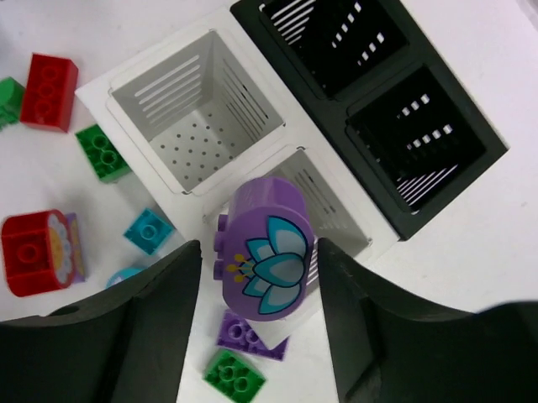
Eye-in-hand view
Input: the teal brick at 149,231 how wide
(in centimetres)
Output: 3.2 cm
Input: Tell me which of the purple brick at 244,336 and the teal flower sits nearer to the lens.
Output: the teal flower
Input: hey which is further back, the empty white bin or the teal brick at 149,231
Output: the teal brick
